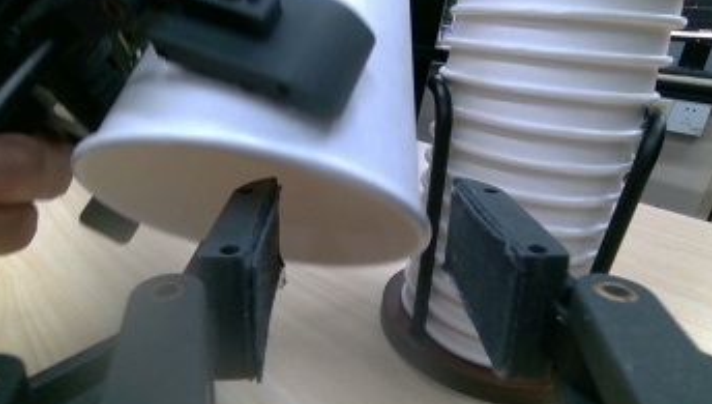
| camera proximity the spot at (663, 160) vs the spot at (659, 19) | spot at (659, 19) |
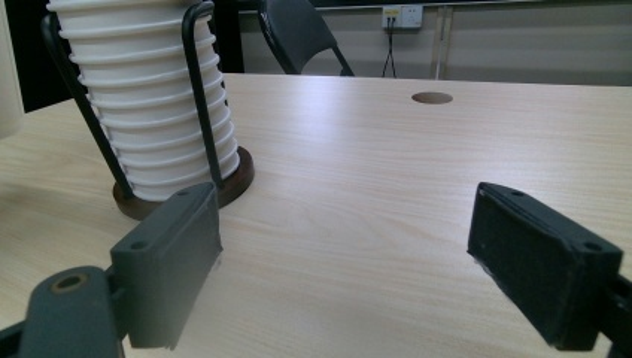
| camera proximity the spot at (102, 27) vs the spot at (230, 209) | spot at (102, 27) |
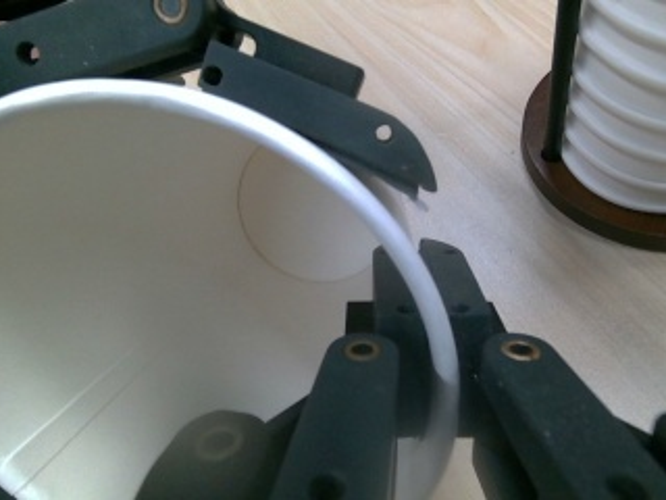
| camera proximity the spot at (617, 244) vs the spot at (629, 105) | spot at (629, 105) |
